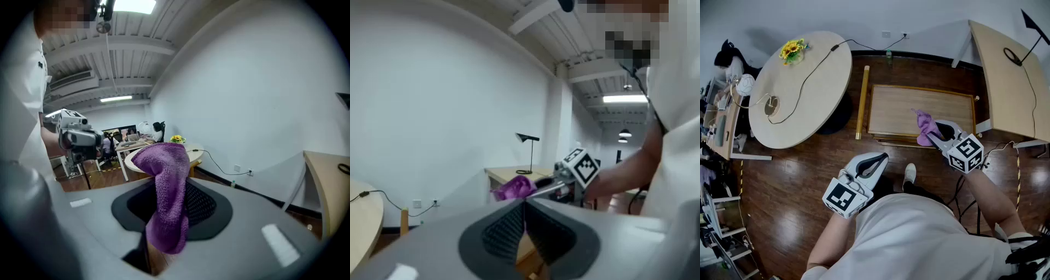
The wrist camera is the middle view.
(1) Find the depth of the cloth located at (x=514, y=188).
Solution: The depth is 25.6 cm.
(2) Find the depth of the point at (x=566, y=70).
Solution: The depth is 214.7 cm.
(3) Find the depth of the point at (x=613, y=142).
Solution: The depth is 441.3 cm.
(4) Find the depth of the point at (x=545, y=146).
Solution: The depth is 210.3 cm.
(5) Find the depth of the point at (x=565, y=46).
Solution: The depth is 166.4 cm.
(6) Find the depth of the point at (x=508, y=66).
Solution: The depth is 140.7 cm.
